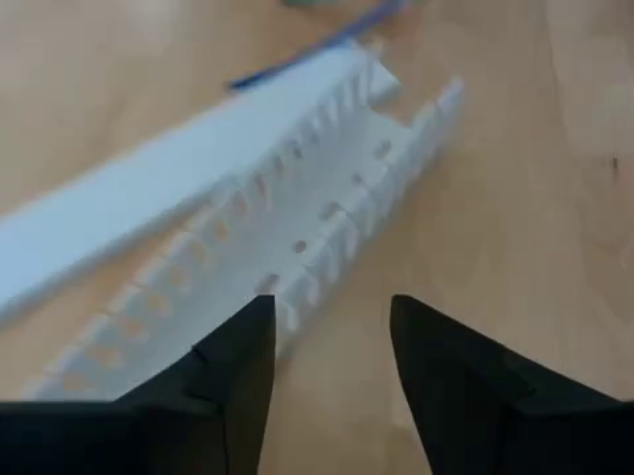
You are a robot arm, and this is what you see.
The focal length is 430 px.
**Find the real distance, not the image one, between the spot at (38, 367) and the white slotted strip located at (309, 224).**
Close to 14.2 cm.

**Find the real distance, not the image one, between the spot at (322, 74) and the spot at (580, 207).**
Close to 16.3 cm.

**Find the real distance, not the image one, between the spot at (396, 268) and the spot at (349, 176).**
Close to 5.8 cm.

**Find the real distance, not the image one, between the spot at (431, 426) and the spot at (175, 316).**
Close to 14.3 cm.

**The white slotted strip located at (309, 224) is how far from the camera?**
Maybe 21.7 cm.

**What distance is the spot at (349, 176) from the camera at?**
That's 23.1 cm.

